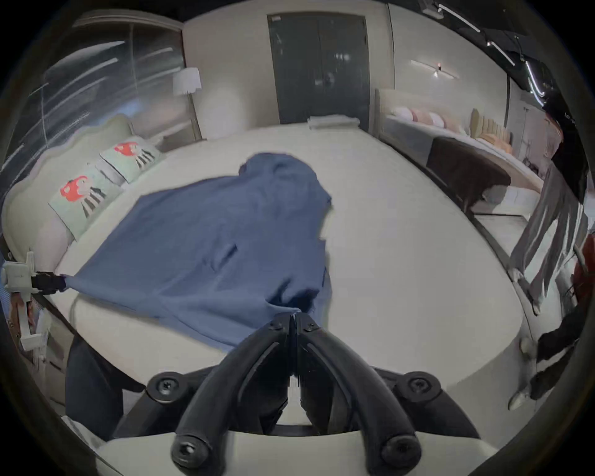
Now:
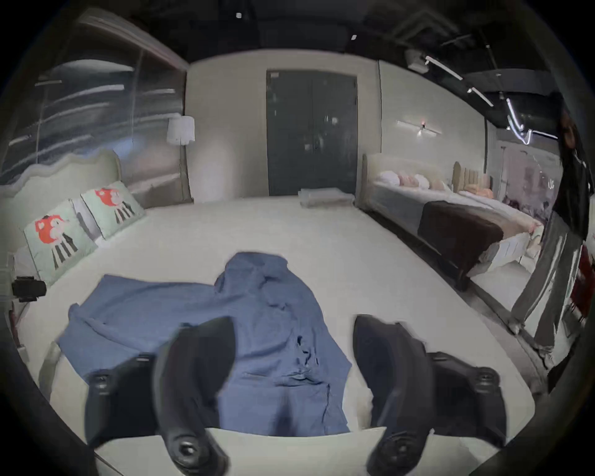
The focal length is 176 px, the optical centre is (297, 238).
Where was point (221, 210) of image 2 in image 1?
[237, 139]
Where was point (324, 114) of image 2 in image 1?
[333, 52]
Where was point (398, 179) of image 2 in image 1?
[412, 115]
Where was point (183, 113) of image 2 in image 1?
[185, 66]
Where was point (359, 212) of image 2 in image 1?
[368, 136]
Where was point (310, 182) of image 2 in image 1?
[321, 115]
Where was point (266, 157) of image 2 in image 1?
[276, 94]
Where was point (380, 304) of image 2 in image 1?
[369, 182]
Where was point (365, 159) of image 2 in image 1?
[377, 93]
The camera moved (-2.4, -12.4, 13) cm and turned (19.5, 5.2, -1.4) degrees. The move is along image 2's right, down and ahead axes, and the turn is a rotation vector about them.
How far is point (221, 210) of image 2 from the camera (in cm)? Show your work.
In image 1: (237, 139)
Lens distortion: too large to triangulate
Estimated depth ≈ 95.8 cm
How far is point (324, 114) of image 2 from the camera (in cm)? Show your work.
In image 1: (333, 52)
Lens distortion: too large to triangulate
Estimated depth ≈ 227.5 cm
